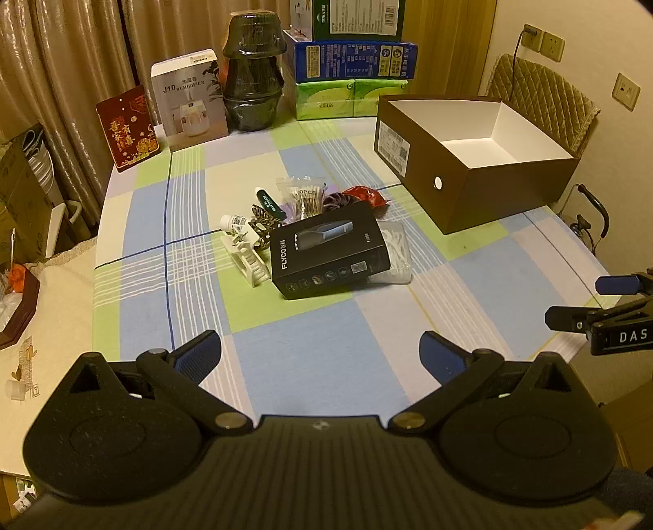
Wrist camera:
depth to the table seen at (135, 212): 43.2 cm
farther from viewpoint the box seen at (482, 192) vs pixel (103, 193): Pixel (103, 193)
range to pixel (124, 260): 37.1 cm
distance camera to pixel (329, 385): 27.6 cm
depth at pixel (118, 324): 30.8 cm
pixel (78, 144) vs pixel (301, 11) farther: Pixel (78, 144)
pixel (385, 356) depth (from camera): 29.5 cm
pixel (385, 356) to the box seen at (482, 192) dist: 24.9 cm
